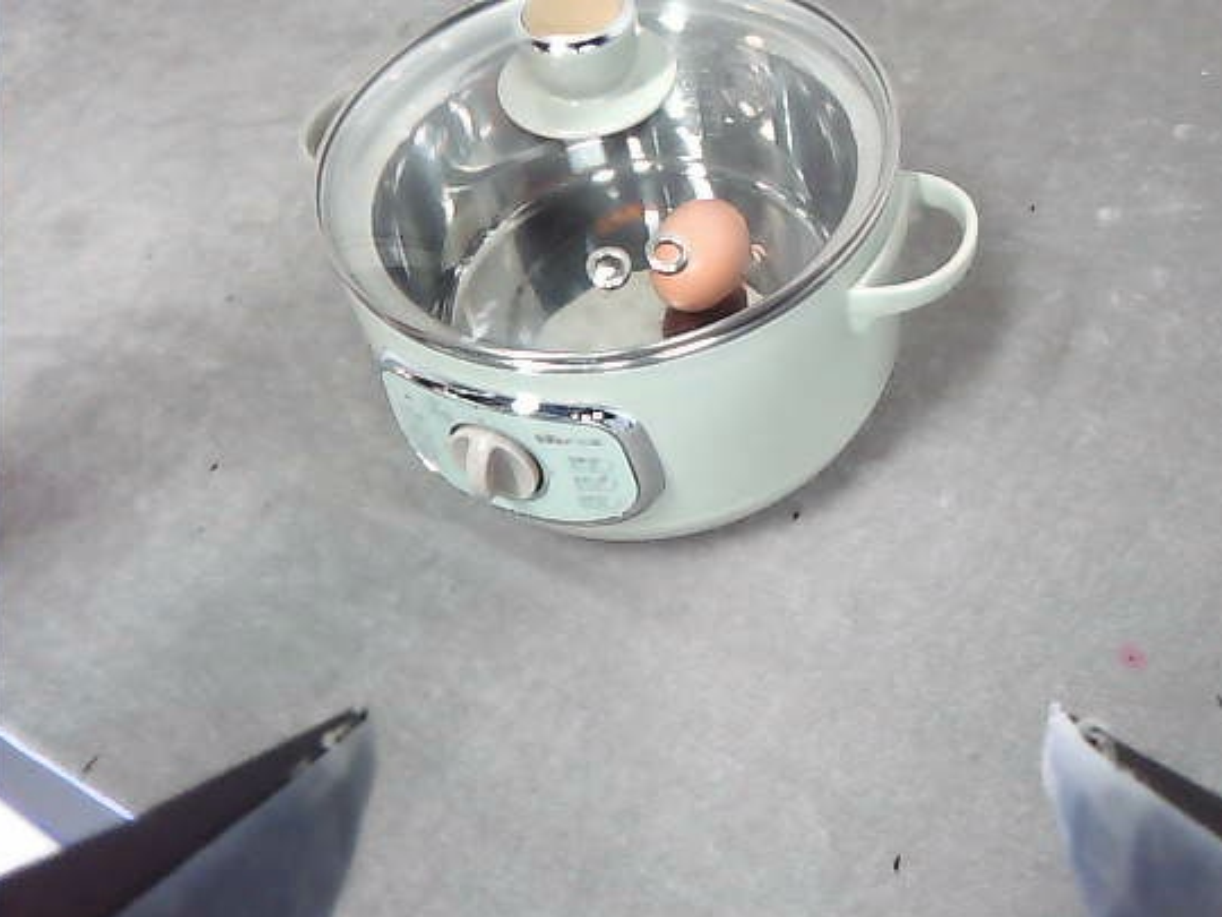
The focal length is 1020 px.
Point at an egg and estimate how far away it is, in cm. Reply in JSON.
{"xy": [698, 254], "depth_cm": 42.7}
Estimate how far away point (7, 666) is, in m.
0.47
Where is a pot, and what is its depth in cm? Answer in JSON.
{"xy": [736, 431], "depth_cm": 40.2}
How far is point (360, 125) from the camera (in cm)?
43.9
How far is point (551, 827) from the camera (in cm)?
41.3
